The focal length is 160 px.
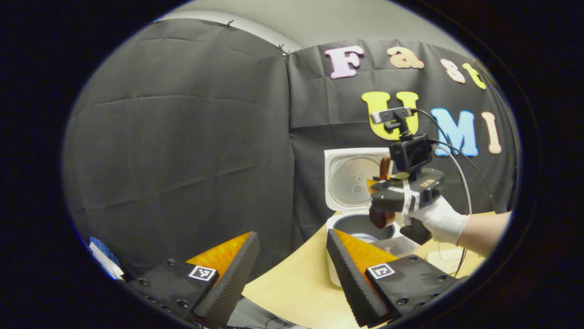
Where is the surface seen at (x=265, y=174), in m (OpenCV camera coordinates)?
(-0.161, 0.071, 0.921)

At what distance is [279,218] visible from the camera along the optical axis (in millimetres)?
986

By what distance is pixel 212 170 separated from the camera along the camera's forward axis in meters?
0.661

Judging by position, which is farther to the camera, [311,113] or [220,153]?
[311,113]

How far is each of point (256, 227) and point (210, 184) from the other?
42.1 cm

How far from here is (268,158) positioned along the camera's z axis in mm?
938

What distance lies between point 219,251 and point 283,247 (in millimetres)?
1095

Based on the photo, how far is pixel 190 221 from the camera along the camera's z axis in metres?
0.548

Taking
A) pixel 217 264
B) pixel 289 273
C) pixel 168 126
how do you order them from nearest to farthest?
pixel 217 264, pixel 289 273, pixel 168 126

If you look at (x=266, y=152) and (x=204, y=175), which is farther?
(x=266, y=152)

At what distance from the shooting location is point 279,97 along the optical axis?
1014 mm

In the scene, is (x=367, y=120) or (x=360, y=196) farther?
(x=367, y=120)

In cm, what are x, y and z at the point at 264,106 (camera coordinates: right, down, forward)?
(-17.6, -42.1, 91.4)

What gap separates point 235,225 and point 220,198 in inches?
7.96

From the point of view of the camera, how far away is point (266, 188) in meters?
0.922

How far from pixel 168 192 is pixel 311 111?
39.80 inches

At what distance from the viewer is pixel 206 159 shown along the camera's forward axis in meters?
0.639

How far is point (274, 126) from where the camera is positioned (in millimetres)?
978

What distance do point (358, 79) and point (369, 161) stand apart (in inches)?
28.52

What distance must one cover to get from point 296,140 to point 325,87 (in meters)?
0.495

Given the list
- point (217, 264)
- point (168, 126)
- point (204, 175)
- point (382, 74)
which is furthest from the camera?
point (382, 74)

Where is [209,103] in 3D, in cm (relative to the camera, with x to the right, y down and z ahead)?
(-41.1, -34.8, 63.3)

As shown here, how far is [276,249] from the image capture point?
37.03 inches
